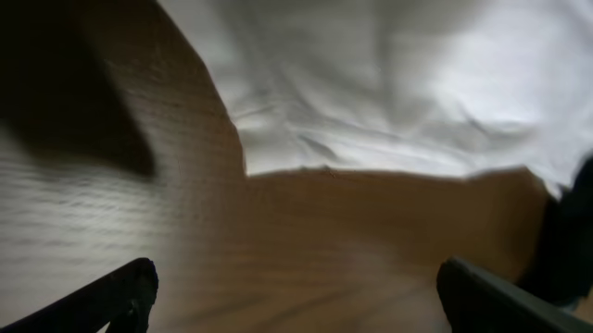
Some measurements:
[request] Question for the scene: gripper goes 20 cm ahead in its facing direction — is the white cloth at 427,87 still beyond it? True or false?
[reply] False
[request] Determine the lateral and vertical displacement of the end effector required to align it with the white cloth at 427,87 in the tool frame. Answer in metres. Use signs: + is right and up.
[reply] 0.06, 0.04
